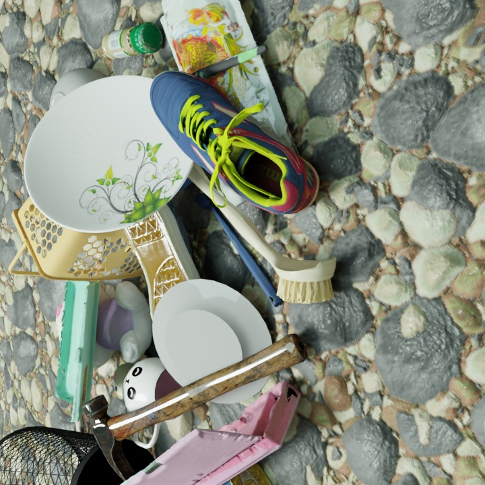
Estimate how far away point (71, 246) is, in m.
0.82
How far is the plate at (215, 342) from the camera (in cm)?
78.1
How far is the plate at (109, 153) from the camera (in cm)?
79.1
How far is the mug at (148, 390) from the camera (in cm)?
86.5
